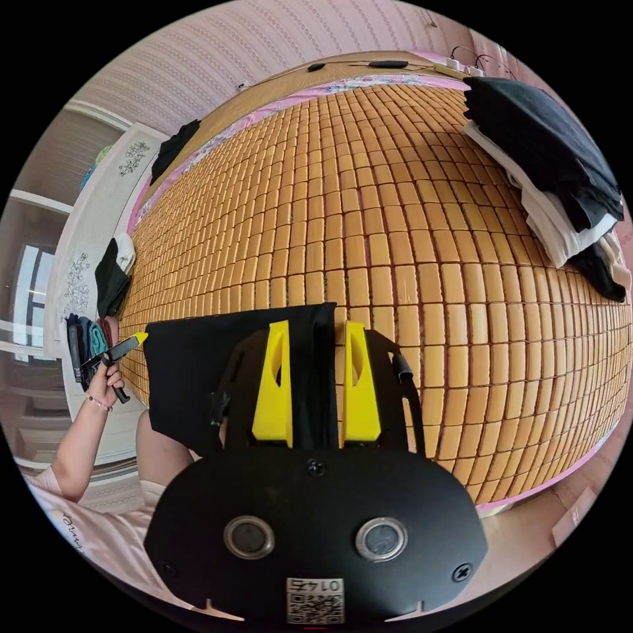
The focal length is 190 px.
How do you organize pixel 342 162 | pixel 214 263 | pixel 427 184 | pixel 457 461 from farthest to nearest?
pixel 214 263 → pixel 342 162 → pixel 427 184 → pixel 457 461

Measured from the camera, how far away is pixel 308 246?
235 millimetres

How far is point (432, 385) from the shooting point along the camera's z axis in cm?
16.6

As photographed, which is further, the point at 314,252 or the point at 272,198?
the point at 272,198

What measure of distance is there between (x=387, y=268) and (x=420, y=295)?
0.152ft

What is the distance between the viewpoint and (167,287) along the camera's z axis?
0.396 metres

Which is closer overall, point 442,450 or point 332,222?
point 442,450

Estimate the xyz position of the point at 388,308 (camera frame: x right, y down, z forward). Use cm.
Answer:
(7.5, -1.7, 19.1)

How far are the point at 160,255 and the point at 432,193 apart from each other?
71.3cm

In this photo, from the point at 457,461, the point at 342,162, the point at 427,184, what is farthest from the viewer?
the point at 342,162

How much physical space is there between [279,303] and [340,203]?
0.164 m

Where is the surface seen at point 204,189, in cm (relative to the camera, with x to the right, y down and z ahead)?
(-32.3, -38.4, 38.7)

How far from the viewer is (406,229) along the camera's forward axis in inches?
7.47

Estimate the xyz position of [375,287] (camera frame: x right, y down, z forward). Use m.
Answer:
(0.063, -0.042, 0.197)

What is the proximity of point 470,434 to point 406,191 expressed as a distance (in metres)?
0.306

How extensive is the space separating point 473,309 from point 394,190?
0.593ft

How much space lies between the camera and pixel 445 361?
0.538 ft

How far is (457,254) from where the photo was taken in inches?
6.49

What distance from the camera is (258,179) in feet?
0.984

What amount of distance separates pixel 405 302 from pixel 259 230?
249 mm

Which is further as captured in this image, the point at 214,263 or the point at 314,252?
the point at 214,263

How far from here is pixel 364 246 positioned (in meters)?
0.207

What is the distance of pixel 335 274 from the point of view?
0.709 ft
